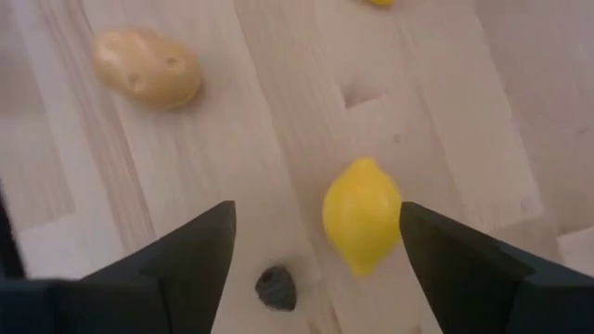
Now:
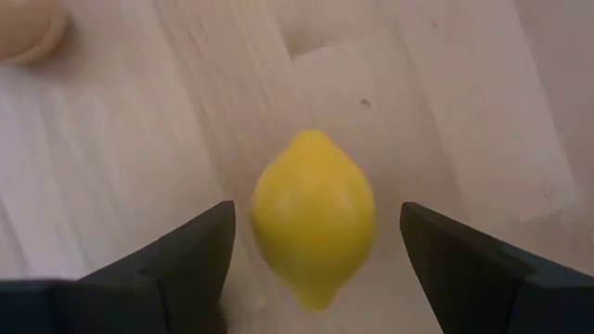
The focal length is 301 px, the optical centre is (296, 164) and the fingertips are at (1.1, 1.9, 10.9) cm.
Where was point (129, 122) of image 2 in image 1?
[234, 144]
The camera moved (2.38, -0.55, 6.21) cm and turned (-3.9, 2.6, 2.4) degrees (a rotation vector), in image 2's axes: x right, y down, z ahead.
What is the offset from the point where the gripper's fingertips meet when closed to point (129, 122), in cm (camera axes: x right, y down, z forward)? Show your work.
In image 1: (234, 144)
Lens distortion: small
Corrected for the turn = (234, 144) rotated by (3.9, -2.6, -2.4) degrees = (218, 126)
Shift in x = 218 − 129 = 89 px
Pixels from centre = 218 − 296 = -78 px
Depth = (focal length × move right − pixels from centre × move ahead) / shift = (301 × 2.38 − (-78) × 6.21) / 89 = (716.38 − (-484.38)) / 89 = 1200.76 / 89 = 13.5 cm
Right of the camera = (x − centre x) × depth / focal length = (129 − 296) × 13.5 / 301 = -7.5 cm
Down from the camera = (y − centre y) × depth / focal length = (122 − 164) × 13.5 / 301 = -1.9 cm
Offset = (right, down, depth) − fingertips = (-7.5, -1.9, 13.5) − (1.1, 1.9, 10.9) = (-8.6, -3.8, 2.6) cm
Between the fingers? no
